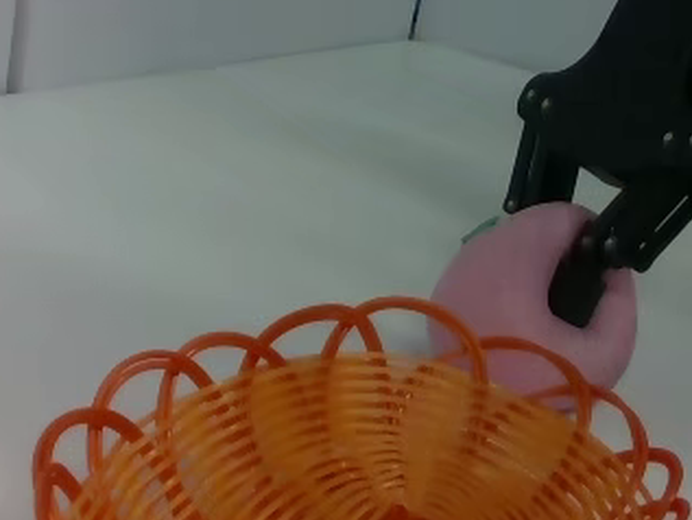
The estimated distance from the fruit at (x=498, y=285) to the spot at (x=99, y=18) is 0.320 m.
The distance from the spot at (x=53, y=84) to the spot at (x=199, y=204) is 0.146 m.
The image puts the fruit at (x=498, y=285) at a depth of 0.386 m.
The range from the camera to the spot at (x=99, y=18) is 0.632 m.
